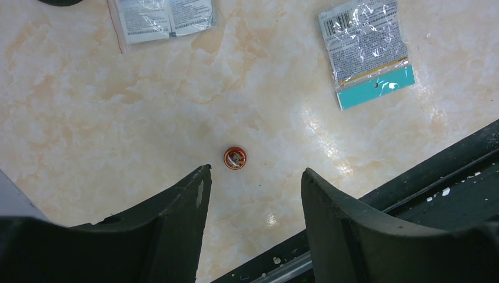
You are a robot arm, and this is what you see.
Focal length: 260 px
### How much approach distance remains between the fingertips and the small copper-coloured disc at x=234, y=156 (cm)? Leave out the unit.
9.3

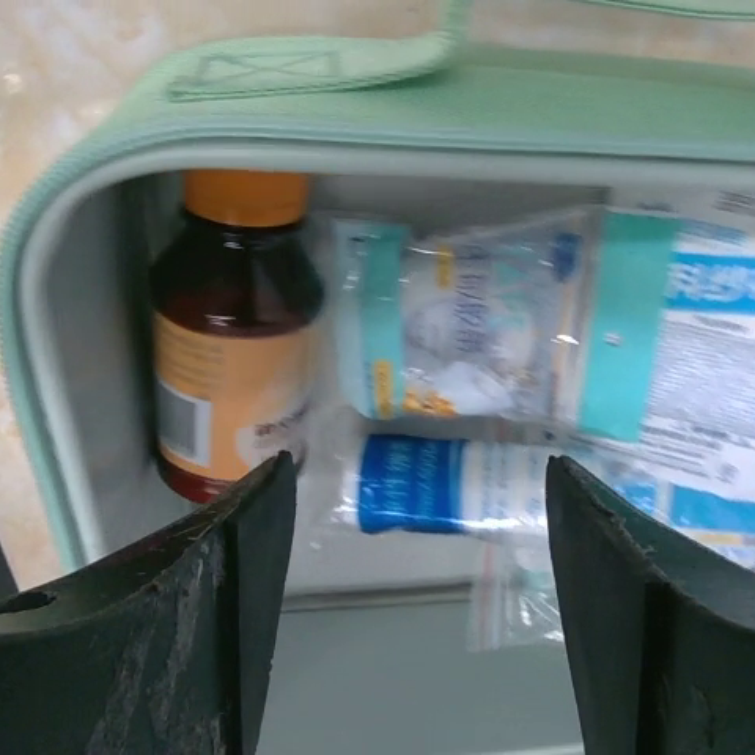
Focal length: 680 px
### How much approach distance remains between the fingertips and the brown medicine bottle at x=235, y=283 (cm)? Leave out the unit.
4.2

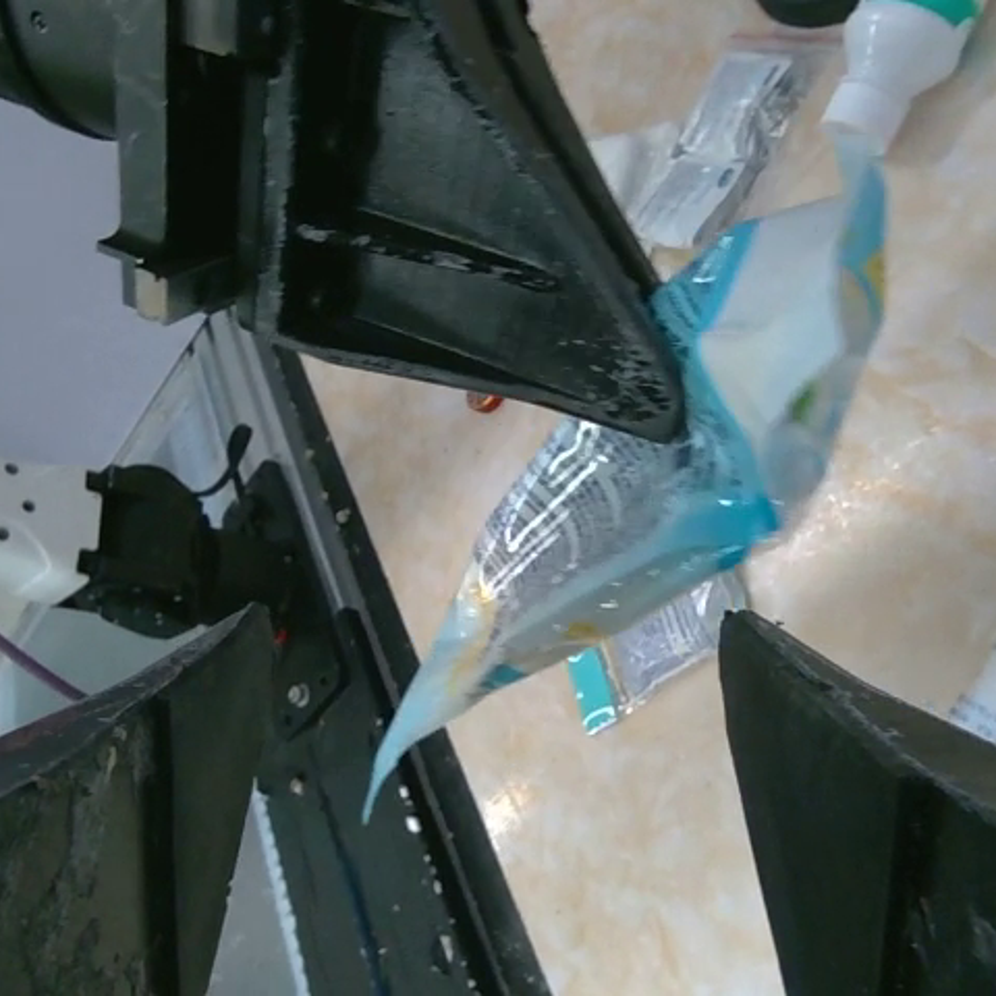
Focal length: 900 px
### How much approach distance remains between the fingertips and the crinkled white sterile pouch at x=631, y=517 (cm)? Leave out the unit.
2.3

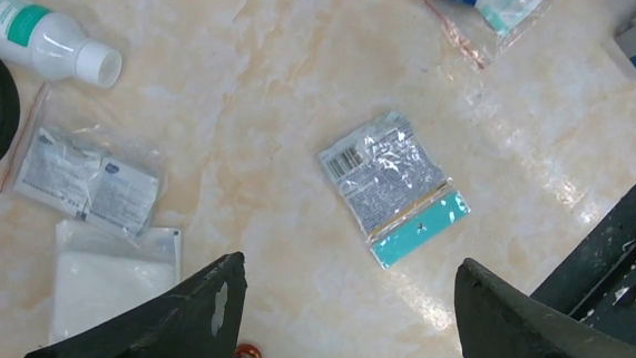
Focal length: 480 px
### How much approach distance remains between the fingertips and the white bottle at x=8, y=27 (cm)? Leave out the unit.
20.6

